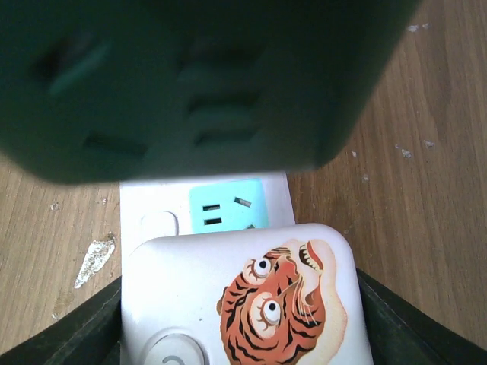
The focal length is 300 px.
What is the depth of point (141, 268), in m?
0.068
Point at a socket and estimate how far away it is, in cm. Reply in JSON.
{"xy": [224, 207], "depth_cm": 13.0}
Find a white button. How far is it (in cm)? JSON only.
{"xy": [176, 349], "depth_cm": 6.1}
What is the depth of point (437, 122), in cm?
17.6
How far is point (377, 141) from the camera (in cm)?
17.3
